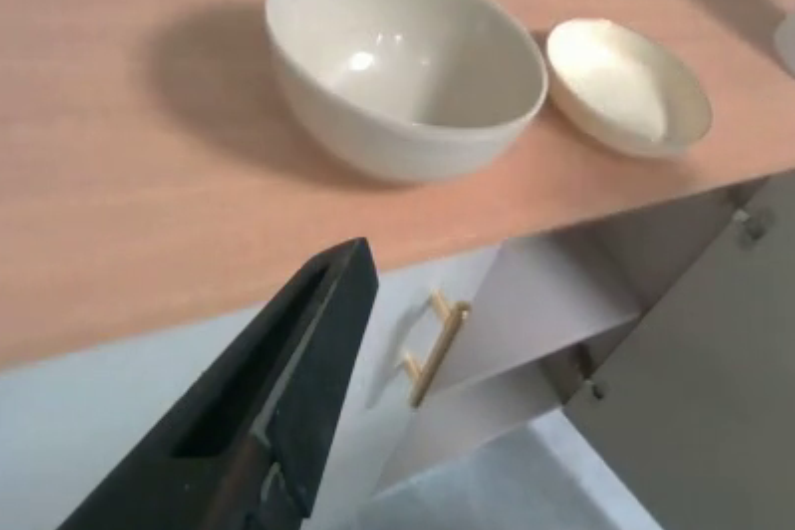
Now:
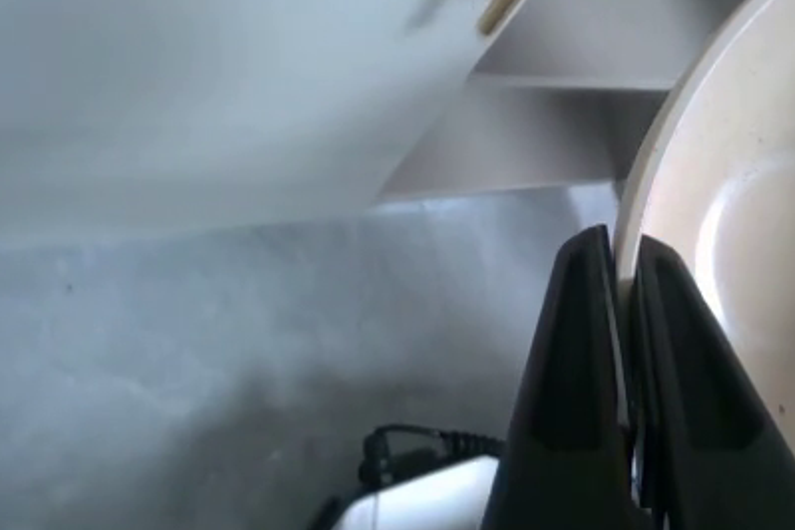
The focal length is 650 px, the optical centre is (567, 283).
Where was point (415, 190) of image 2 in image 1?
[400, 477]
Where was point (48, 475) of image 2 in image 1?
out of view
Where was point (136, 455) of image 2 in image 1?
out of view
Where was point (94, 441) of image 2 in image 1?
out of view
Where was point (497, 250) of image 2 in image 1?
[482, 496]
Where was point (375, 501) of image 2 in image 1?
out of view
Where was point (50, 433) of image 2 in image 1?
out of view
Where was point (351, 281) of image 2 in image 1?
out of view
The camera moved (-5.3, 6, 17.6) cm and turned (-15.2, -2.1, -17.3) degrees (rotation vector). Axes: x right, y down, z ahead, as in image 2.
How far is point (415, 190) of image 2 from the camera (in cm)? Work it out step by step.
Same point in image 1: (400, 477)
Lens distortion: small
Corrected for the turn = (400, 477) rotated by (15.2, 2.1, 17.3) degrees = (407, 249)
Parallax in y = 249 - 190 = 59 px
Pixels from centre = 249 - 283 = -34 px
Depth = (focal length · move down - pixels from centre · move ahead) / parallax = (650 · 6 - (-34) · 17.6) / 59 = (3900 - (-598.4)) / 59 = 4498.4 / 59 = 76.2 cm
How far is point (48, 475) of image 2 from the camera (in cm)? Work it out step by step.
Same point in image 1: out of view, so can't triangulate
Estimated depth ≈ 63.5 cm
